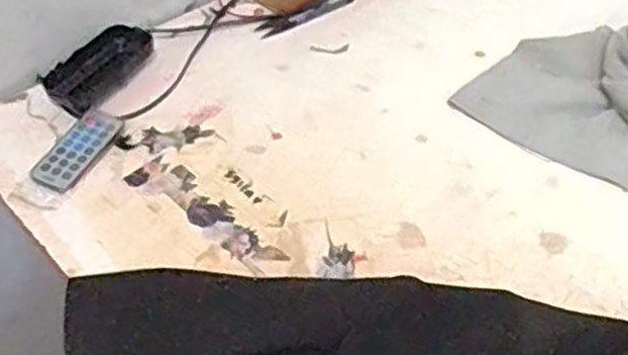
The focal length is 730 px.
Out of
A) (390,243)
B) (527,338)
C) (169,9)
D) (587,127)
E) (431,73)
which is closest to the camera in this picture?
(527,338)

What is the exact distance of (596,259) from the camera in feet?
1.721

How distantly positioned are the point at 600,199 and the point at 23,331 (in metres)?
0.638

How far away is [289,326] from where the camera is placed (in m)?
0.444

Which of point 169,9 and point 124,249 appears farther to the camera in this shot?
point 169,9

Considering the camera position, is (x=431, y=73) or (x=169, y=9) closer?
(x=431, y=73)

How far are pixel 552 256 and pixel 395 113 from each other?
0.185 m

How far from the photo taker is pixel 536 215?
21.70 inches

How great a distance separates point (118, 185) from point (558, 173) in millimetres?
350

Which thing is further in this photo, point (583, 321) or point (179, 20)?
point (179, 20)

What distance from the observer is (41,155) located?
607mm

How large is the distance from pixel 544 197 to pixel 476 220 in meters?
0.060

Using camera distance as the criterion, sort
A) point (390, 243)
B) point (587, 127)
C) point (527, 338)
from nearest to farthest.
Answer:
point (527, 338), point (390, 243), point (587, 127)

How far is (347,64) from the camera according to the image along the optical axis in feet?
2.224

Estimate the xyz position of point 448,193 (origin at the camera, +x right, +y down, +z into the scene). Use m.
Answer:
(0.105, 0.013, 0.569)

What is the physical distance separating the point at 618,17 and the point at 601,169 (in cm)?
21.6

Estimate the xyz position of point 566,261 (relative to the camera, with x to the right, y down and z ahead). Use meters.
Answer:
(0.182, 0.060, 0.525)

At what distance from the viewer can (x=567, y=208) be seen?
21.82 inches

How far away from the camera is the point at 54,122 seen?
0.628 m

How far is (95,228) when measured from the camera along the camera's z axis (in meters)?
0.560

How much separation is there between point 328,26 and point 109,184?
0.269 meters

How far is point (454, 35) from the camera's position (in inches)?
27.61

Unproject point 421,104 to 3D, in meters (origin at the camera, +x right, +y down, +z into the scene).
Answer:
(0.094, -0.064, 0.640)
